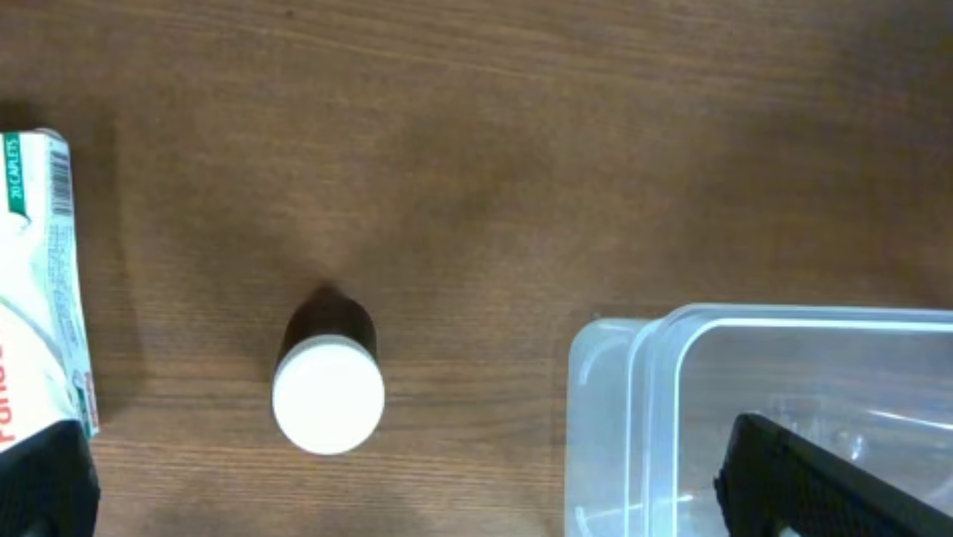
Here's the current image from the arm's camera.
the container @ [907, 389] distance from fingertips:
34 cm.
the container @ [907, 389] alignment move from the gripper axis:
Right 25 cm and down 15 cm.
